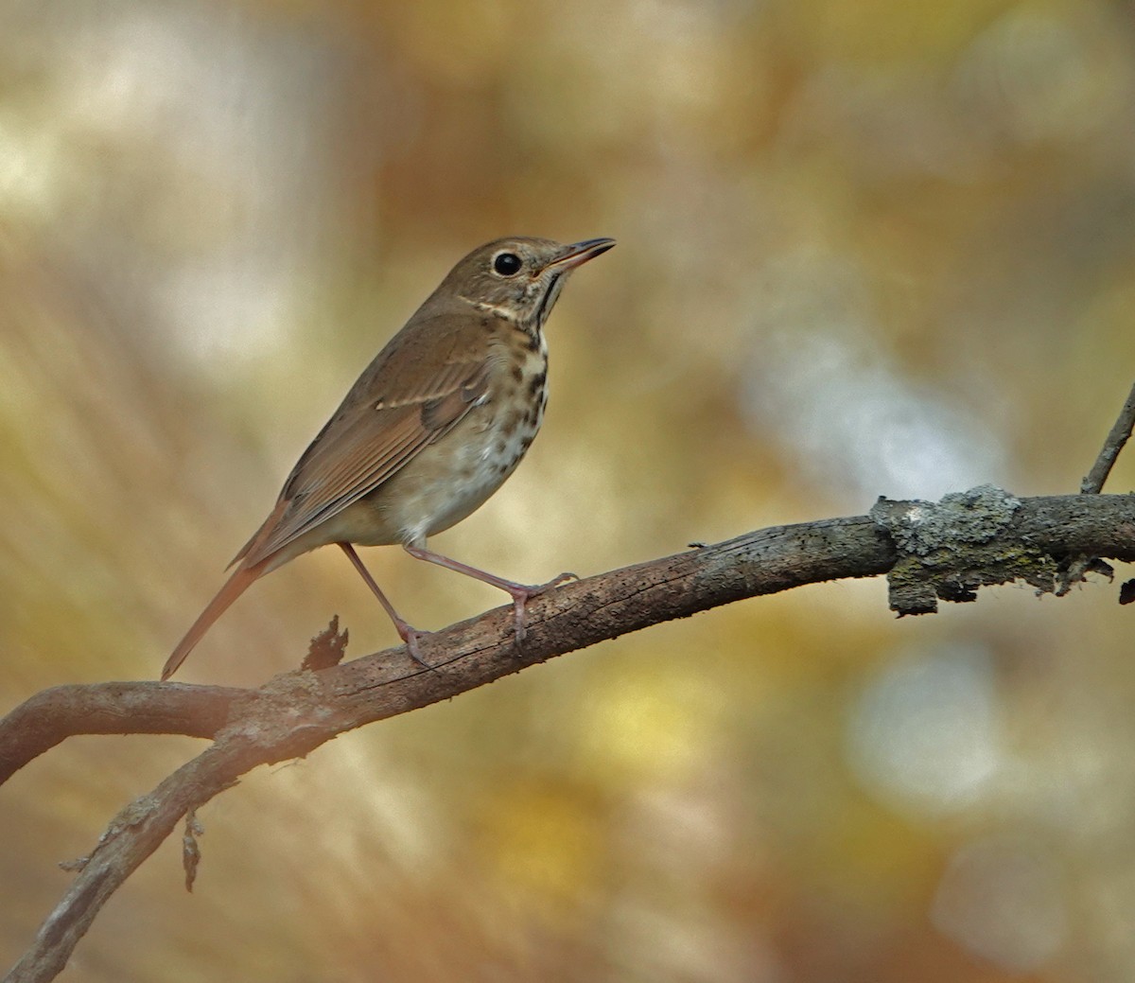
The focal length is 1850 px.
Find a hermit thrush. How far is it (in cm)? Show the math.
Location: (424, 428)
Edge pixels: (168, 676), (586, 240)
Size in the image = √((586 − 168)² + (676 − 240)²) = 604 px
Real size ≈ 15.5 cm
Distance from the camera = focal length × real size ÷ size in the image = 1850 × 15.5 ÷ 604 = 47.5 cm
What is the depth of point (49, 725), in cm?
30.9
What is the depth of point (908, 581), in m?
0.333
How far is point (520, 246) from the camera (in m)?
0.496
